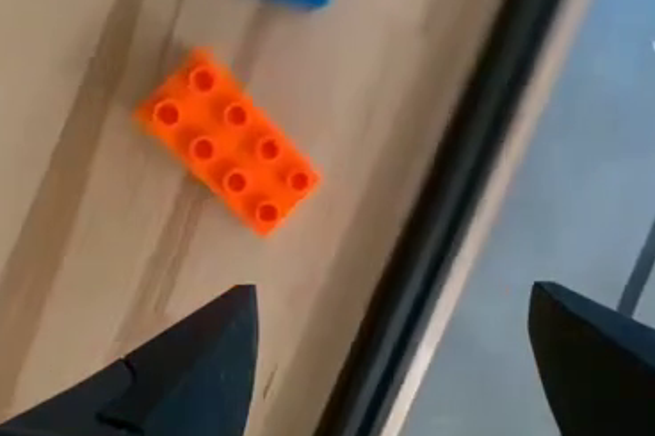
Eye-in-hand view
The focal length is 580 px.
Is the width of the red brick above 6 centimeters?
no
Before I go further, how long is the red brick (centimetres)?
It measures roughly 6.3 centimeters.
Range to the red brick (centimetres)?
Roughly 20.3 centimeters from the viewpoint.
